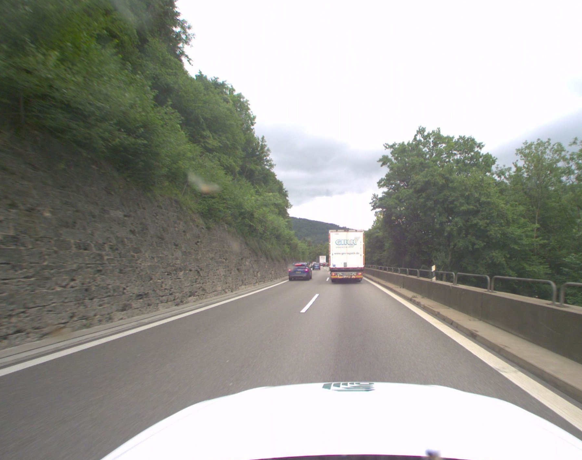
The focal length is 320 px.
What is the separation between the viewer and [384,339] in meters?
5.90

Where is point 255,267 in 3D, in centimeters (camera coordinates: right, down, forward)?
(-232, 268, 2315)

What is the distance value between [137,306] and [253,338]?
16.0 feet

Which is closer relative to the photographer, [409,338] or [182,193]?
[409,338]

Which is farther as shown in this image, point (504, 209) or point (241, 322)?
point (504, 209)

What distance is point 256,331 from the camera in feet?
23.4

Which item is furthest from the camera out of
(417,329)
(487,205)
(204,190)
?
(487,205)

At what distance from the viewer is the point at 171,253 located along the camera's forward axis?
12.7 metres

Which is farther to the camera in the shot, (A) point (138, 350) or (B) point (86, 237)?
(B) point (86, 237)

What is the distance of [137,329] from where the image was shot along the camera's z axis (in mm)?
8120

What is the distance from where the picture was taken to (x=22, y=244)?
732 centimetres

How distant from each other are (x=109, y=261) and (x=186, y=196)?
19.4 ft

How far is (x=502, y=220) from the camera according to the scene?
860 inches

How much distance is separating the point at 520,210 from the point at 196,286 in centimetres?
2709

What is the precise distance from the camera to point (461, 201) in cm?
2213

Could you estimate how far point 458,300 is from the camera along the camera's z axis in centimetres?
848

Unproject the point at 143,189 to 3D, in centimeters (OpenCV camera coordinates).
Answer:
(-483, -128, 1197)

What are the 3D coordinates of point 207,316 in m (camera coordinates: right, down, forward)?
(-2.43, 2.61, 9.89)

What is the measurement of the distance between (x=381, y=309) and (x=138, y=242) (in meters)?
8.09

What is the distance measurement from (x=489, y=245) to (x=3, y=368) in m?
28.6

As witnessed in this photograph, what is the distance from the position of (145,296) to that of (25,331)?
364 cm

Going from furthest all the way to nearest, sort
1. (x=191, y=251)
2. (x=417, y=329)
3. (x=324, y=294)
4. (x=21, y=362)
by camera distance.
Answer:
(x=324, y=294), (x=191, y=251), (x=417, y=329), (x=21, y=362)

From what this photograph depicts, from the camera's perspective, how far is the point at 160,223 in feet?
41.3
